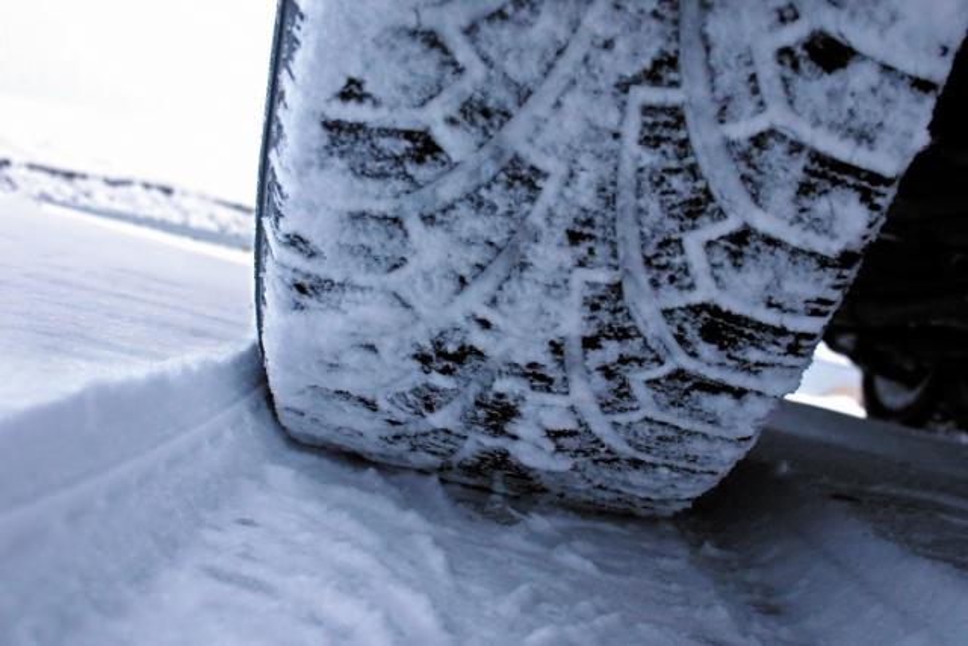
To grasp the tread block at [811, 188], what opening width is needed in cm? Tell me briefly. -> roughly 2.6 cm
